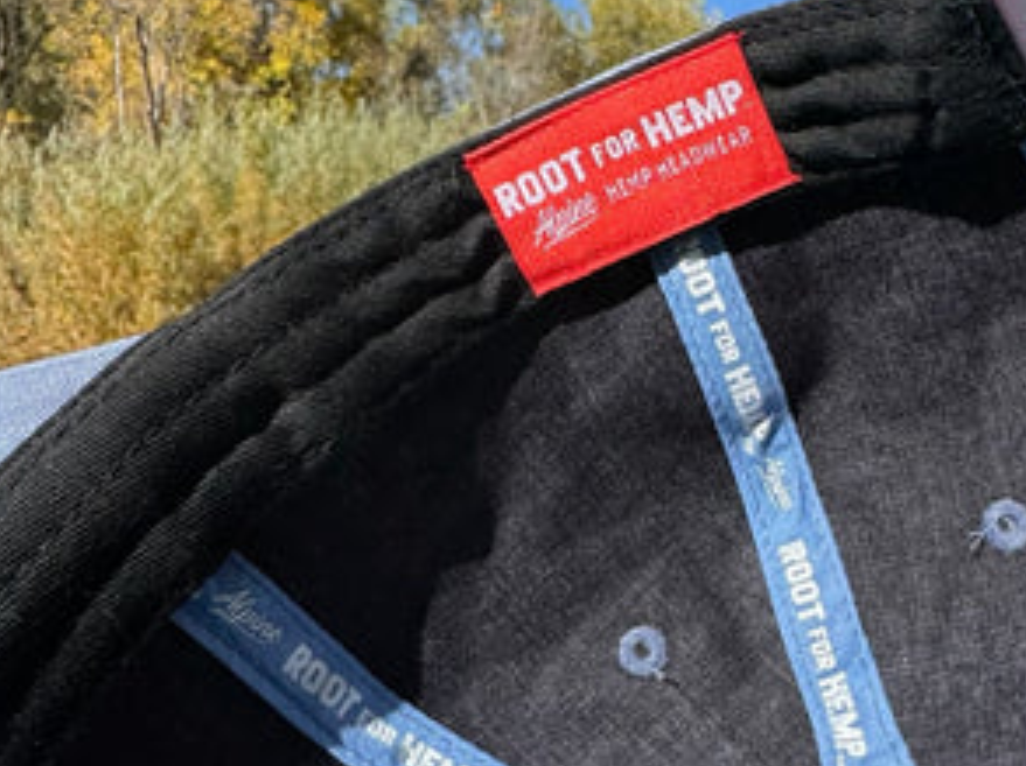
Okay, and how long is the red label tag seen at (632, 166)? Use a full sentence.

The longest visible dimension of the red label tag seen at (632, 166) is 1.7 in.

